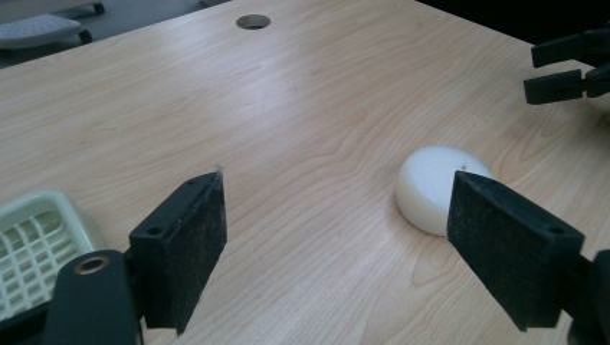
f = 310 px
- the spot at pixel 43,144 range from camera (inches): 11.1
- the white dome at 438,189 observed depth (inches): 8.2
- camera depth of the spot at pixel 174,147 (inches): 11.1
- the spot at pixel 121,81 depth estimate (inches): 13.7
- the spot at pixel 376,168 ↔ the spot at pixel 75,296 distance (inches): 9.3
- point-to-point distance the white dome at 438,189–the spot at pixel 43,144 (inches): 13.3
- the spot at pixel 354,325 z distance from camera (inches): 7.3
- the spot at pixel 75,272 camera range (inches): 2.4
